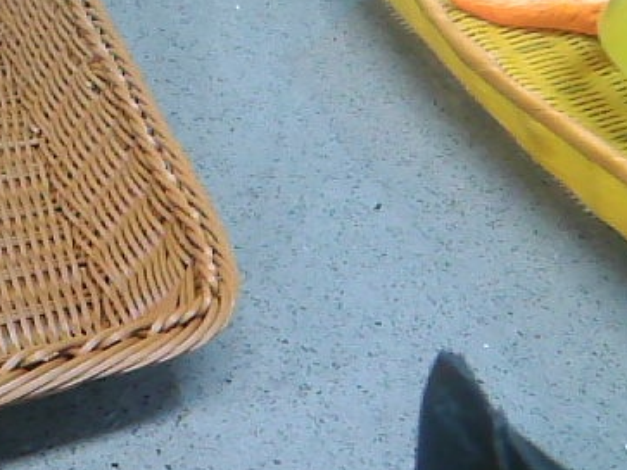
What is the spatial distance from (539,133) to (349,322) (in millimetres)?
137

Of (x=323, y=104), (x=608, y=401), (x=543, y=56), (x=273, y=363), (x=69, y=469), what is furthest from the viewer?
(x=543, y=56)

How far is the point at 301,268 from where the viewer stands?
39.3 cm

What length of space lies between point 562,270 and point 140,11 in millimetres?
288

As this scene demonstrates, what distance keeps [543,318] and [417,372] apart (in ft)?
0.24

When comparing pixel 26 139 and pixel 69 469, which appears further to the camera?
pixel 26 139

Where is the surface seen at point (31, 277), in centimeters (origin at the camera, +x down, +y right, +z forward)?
(1.7, -11.5, 33.8)

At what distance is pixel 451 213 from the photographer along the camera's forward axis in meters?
0.44

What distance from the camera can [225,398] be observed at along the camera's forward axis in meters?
0.33

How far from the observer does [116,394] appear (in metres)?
0.32

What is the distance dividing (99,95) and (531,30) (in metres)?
0.32

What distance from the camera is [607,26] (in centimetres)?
48.3

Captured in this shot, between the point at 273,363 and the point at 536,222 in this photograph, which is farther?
the point at 536,222

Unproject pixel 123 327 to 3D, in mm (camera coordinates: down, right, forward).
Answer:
(29, -60, 265)

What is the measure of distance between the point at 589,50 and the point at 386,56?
13.6 cm

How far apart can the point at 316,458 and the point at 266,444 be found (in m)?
0.02

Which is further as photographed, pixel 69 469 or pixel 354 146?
pixel 354 146

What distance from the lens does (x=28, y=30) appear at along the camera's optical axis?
0.42m

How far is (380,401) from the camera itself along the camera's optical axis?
13.76 inches

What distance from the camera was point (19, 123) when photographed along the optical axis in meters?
0.40

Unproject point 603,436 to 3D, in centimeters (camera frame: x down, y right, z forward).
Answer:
(8.3, 11.8, 36.2)

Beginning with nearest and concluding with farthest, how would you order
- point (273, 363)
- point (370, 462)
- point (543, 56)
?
1. point (370, 462)
2. point (273, 363)
3. point (543, 56)

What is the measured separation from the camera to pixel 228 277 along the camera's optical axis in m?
0.29
